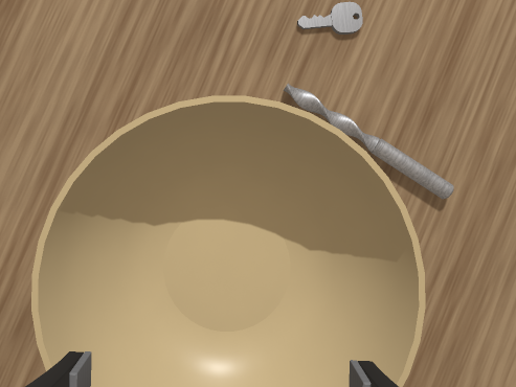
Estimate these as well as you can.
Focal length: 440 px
Find the depth of the drill bit.
Answer: Maybe 10.3 inches.
Is the target, the key, left or right of where the fingers are?
Answer: Should be right.
Along the hand's own axes, what displacement gets it to the bowl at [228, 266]?
Answer: It's 0.1 inches right, 0.3 inches up and 4.3 inches forward.
